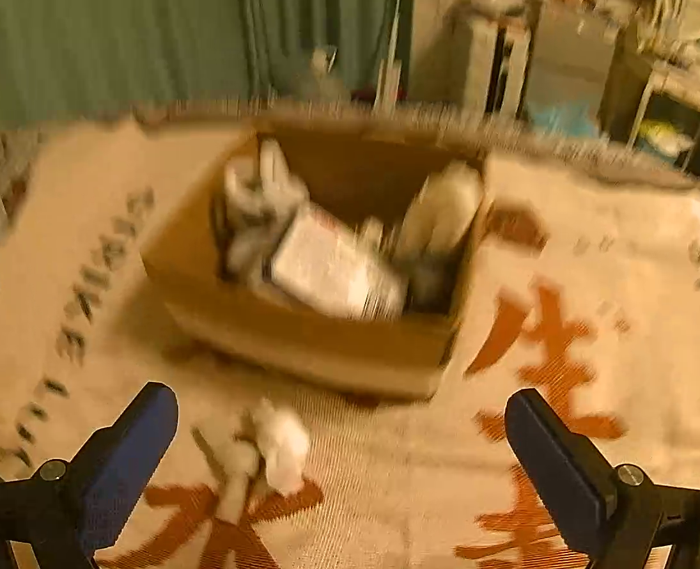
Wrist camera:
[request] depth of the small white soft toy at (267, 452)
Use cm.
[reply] 24.7 cm.
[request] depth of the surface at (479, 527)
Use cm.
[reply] 22.7 cm.
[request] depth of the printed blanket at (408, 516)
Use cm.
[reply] 23.5 cm.
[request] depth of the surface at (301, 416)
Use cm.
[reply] 28.8 cm.
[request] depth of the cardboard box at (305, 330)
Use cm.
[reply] 23.2 cm.
